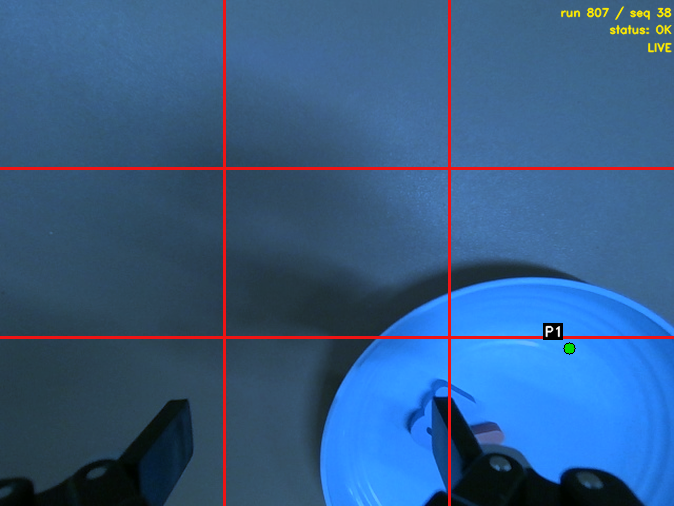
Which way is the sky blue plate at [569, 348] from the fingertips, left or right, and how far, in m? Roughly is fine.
0.13 to the right
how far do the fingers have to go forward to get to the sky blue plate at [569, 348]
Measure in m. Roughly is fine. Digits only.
0.04
